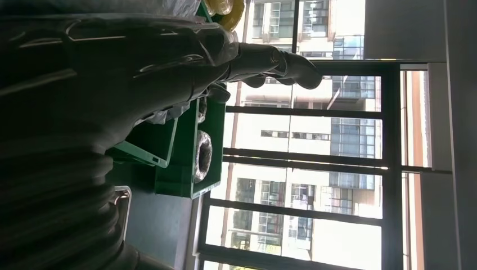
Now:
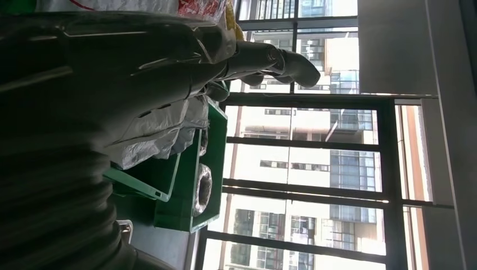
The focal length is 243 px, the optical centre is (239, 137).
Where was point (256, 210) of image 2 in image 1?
[257, 178]
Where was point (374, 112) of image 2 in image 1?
[377, 79]
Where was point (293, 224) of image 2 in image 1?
[294, 191]
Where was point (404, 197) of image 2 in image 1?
[403, 164]
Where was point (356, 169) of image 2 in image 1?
[356, 138]
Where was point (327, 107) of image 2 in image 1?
[329, 73]
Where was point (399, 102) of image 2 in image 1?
[405, 67]
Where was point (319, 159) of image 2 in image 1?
[320, 128]
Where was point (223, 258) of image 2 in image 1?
[226, 223]
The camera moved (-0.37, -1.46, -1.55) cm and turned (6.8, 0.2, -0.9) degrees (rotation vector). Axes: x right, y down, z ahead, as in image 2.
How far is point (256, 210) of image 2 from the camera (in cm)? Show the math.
Match in image 1: (257, 178)
Lens distortion: small
Corrected for the turn = (257, 178) rotated by (-6.8, -0.2, 0.9) degrees = (256, 209)
Parallax in y = 209 - 210 = -1 px, too small to triangulate
Depth by eye ≈ 225.6 cm
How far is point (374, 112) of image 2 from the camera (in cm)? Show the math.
Match in image 1: (377, 79)
Lens distortion: small
Corrected for the turn = (377, 79) rotated by (-6.8, -0.2, 0.9) degrees = (374, 111)
Parallax in y = 111 - 112 = -1 px, too small to triangulate
Depth by eye ≈ 242.9 cm
